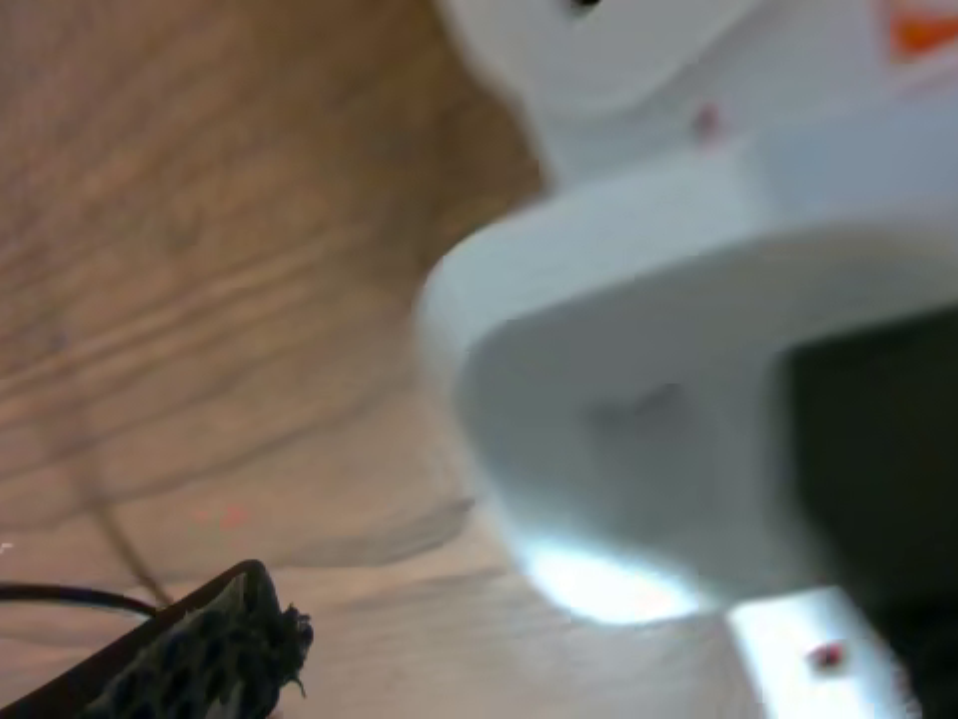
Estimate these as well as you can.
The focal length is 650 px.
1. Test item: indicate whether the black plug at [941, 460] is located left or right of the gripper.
Right.
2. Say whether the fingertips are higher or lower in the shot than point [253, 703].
Higher.
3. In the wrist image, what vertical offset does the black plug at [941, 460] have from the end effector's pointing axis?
4.1 cm up.
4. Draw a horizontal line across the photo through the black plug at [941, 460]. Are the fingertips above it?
No.
